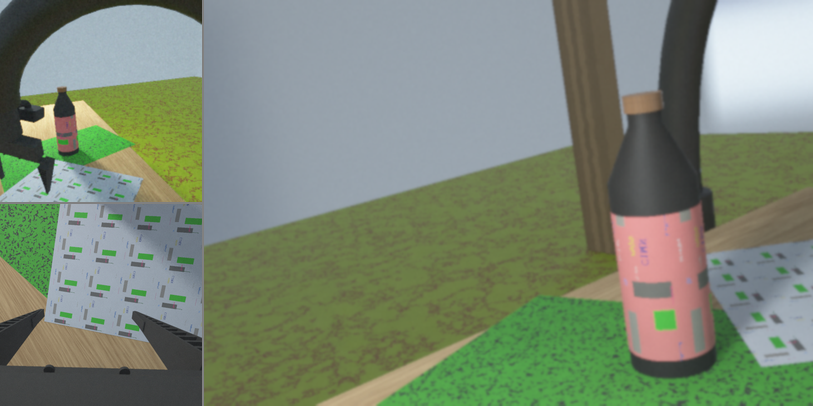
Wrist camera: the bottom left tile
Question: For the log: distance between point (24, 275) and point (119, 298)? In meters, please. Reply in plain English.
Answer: Taking depth into account, point (24, 275) and point (119, 298) are 0.174 meters apart.

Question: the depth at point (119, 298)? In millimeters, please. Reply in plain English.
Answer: Looking through the camera, point (119, 298) is about 191 millimeters away.

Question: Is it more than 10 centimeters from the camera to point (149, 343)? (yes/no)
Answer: yes

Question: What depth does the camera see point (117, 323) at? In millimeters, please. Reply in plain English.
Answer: The range from the camera to point (117, 323) is 193 millimeters.

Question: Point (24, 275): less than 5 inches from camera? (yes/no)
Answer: no

